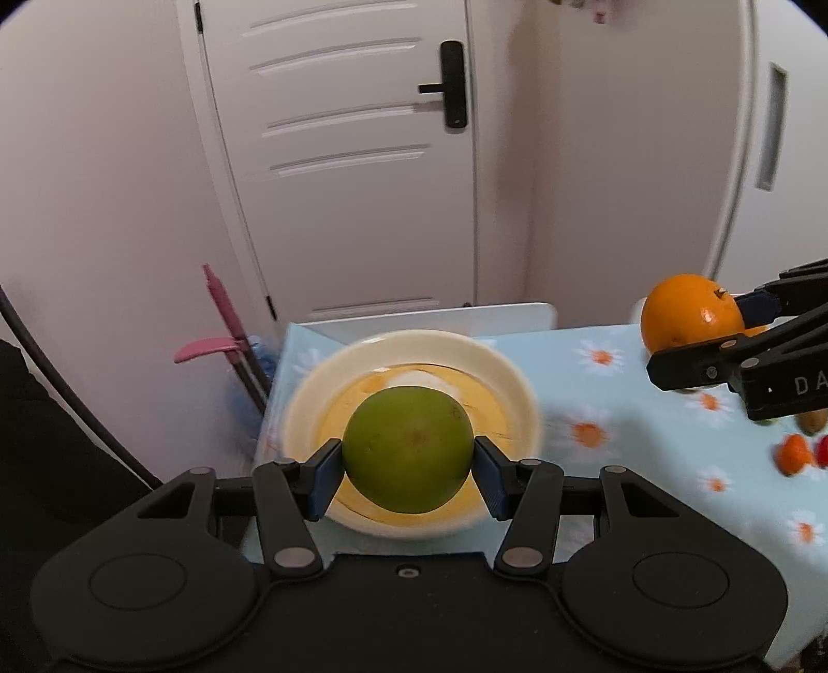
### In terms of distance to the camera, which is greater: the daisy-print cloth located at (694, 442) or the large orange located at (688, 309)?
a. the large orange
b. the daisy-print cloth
b

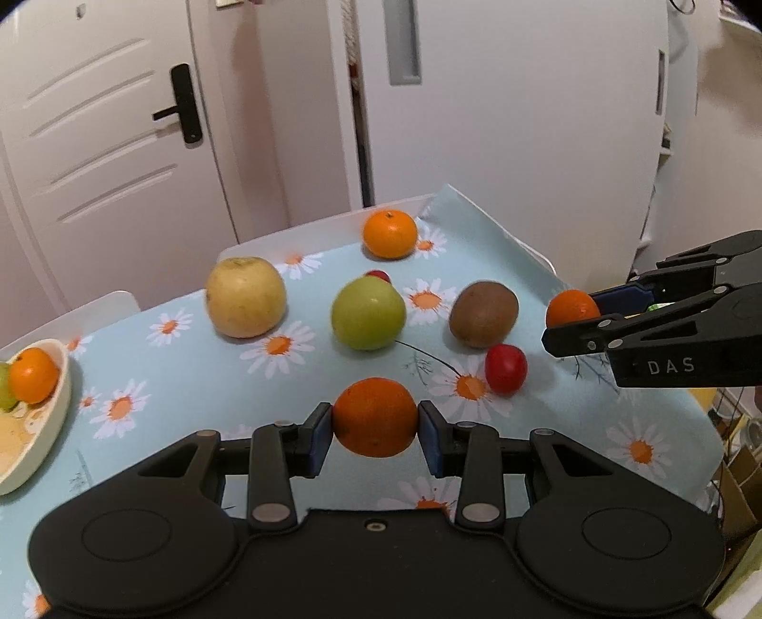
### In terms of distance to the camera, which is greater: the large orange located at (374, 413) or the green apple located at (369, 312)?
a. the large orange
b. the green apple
b

